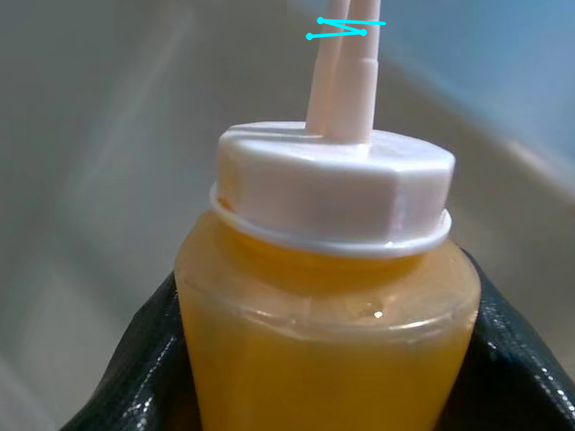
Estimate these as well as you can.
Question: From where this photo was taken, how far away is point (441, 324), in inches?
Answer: Depth: 2.3 inches.

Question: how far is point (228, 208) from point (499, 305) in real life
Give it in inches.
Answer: Looks like 2.0 inches.

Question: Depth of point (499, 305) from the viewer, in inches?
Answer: Looks like 2.5 inches.

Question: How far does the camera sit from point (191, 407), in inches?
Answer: 2.4 inches or so.

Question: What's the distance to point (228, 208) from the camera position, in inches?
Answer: Its depth is about 2.4 inches.

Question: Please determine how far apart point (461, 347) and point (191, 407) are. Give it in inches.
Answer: That's roughly 1.8 inches.

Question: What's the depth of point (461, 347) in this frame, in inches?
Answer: Point (461, 347) sits about 2.3 inches away.

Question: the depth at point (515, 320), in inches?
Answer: It's roughly 2.4 inches from the lens.

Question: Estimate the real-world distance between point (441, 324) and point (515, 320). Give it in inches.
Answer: Estimated: 0.6 inches.

